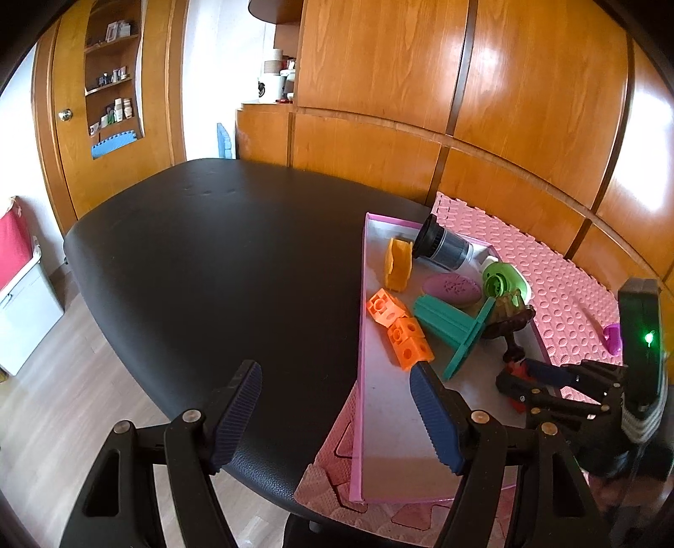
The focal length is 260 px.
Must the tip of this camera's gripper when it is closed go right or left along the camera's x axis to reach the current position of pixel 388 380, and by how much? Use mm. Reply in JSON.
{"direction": "right", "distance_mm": 40}

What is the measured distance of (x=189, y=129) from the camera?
4.179ft

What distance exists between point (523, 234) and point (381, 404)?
533 mm

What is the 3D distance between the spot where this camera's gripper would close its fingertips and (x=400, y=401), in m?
0.078

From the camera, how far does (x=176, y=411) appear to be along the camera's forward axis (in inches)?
7.28

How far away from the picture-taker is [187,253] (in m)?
0.326

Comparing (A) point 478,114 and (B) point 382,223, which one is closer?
(B) point 382,223

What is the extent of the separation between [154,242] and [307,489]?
0.408 metres

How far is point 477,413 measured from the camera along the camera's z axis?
0.237 ft

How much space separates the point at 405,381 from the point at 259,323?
0.149m

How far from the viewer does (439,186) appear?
51.0 centimetres

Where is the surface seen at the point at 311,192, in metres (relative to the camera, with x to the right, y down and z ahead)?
(-0.049, -0.206, 0.497)

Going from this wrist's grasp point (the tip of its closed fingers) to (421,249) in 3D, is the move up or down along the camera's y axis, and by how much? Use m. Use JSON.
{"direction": "up", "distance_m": 0.085}

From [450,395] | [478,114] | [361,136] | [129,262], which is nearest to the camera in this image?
[450,395]

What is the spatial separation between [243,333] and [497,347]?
0.833ft

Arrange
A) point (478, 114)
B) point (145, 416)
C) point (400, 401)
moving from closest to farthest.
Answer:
point (400, 401) → point (478, 114) → point (145, 416)

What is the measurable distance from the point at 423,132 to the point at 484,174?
157 millimetres

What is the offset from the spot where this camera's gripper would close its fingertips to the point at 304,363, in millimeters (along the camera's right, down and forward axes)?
(-27, 25, 92)

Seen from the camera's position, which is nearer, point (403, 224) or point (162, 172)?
point (403, 224)

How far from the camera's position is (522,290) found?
21.5cm

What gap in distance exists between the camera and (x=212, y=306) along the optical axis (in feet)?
0.859

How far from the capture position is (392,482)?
0.132 m

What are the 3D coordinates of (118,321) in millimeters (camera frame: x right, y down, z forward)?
(-268, 34, 237)

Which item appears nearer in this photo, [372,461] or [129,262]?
[372,461]

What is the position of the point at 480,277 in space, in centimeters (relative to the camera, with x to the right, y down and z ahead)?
(18.8, -2.3, 29.8)

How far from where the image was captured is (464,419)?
0.235ft

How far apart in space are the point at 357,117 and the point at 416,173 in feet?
0.615
